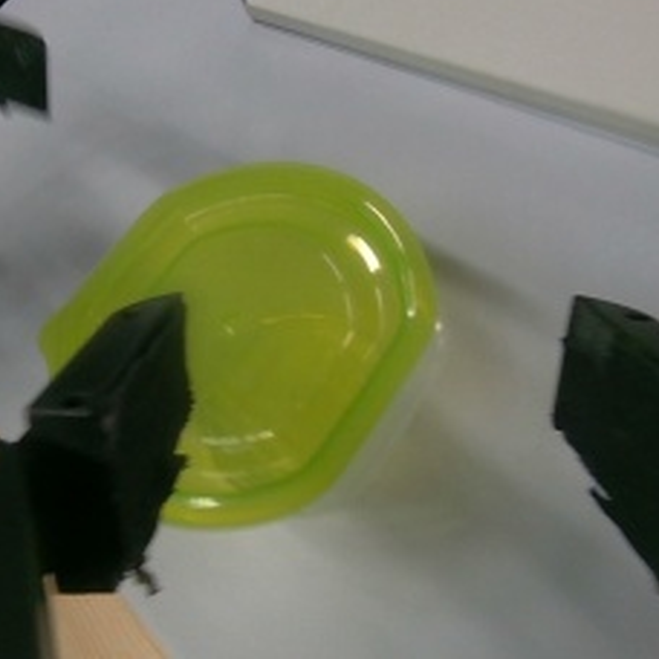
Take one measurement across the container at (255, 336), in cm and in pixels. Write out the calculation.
Physical size ≈ 10.6 cm
Edges: (137, 221), (378, 462)
Apparent size = √((378 - 137)² + (462 - 221)²) = 341 px
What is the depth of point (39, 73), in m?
0.19
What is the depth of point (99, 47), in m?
0.38
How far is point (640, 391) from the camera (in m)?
0.08
